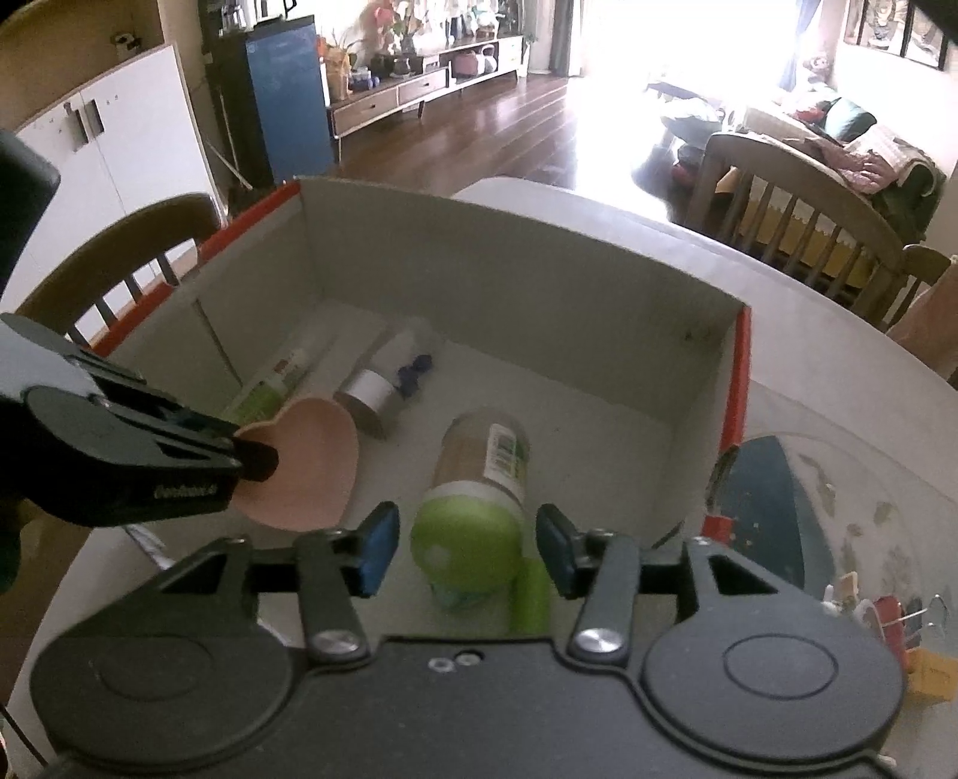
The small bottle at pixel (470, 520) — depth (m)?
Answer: The small bottle at pixel (470, 520) sits about 0.163 m away.
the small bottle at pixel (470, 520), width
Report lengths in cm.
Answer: It measures about 4.0 cm.
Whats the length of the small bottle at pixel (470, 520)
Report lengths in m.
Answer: Probably 0.094 m.
